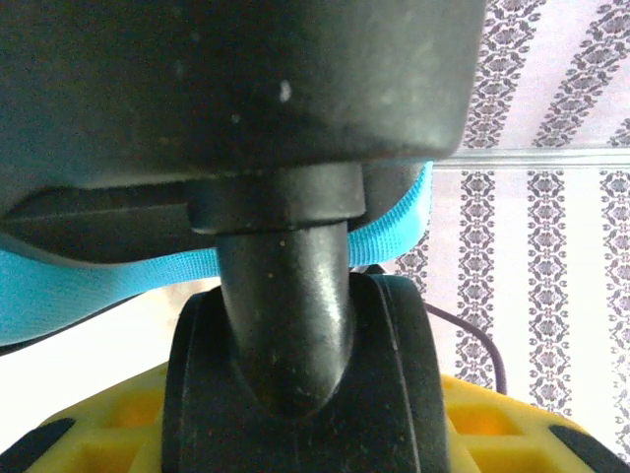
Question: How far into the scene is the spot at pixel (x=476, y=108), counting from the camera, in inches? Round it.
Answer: 28 inches

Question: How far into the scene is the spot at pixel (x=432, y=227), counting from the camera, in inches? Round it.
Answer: 34 inches

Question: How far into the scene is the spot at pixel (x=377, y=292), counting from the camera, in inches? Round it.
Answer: 3 inches

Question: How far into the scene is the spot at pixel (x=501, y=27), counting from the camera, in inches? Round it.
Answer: 21 inches

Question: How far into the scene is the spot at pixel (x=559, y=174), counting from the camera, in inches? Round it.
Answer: 32 inches

